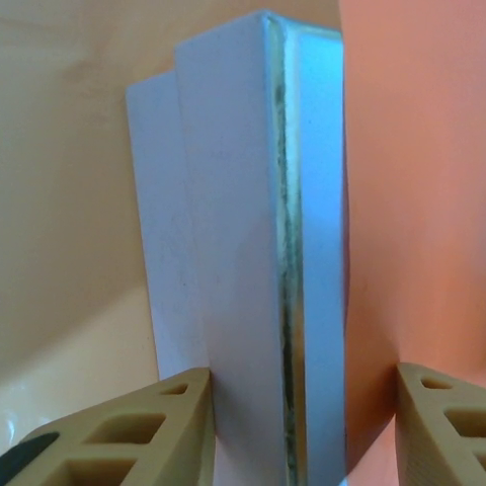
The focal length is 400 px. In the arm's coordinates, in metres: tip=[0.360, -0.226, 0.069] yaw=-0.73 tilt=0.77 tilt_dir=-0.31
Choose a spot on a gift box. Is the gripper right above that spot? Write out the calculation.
Gift box: pixel (242, 253)
Going straight down, the gripper lands at: (302, 384)
Offset right in the picture ≈ -0.020 m
Offset up in the picture ≈ 0.036 m
Picture right, in the arm's axes = (cos(yaw), sin(yaw)) = (cos(-0.73), sin(-0.73)) = (0.745, -0.667)
Picture up, in the arm's axes = (-sin(yaw), cos(yaw)) = (0.667, 0.745)
Move = offset right × picture right + offset up × picture up = -0.020 × (0.745, -0.667) + 0.036 × (0.667, 0.745) = (0.009, 0.040) m
Target = tip + move = (0.360, -0.226) + (0.009, 0.040) = (0.369, -0.186) m
Length of the move = √(0.009² + 0.040²) = 0.041 m
Lined up (within 0.02 m)? 0.041 ≥ 0.02, so no
